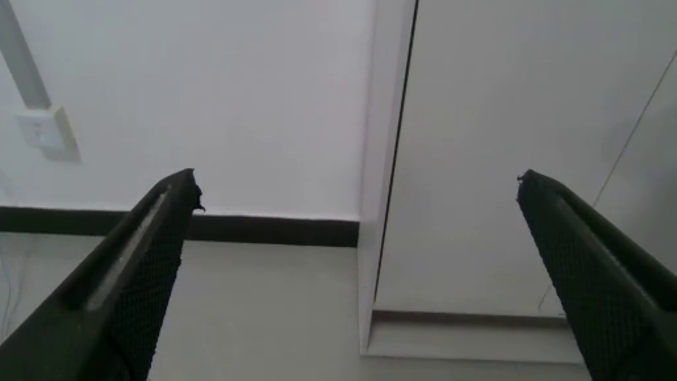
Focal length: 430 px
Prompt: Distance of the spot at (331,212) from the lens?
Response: 70.7 centimeters

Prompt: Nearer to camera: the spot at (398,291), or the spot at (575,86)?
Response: the spot at (575,86)

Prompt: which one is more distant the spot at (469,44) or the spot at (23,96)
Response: the spot at (23,96)

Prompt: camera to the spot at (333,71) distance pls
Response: 57.5 centimeters

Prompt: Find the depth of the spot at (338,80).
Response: 58.2 centimeters

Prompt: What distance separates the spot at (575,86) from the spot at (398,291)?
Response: 27.8 centimeters

